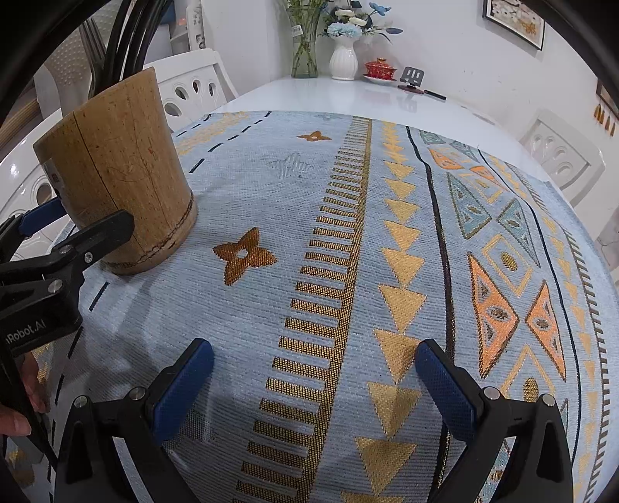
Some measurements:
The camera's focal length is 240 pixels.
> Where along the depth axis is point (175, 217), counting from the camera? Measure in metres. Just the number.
0.140
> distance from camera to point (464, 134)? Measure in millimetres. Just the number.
334
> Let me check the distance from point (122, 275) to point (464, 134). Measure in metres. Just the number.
0.557
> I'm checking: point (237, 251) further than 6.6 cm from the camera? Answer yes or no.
yes
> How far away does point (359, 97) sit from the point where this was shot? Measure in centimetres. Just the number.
42.9
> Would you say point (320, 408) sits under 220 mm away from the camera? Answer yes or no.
yes
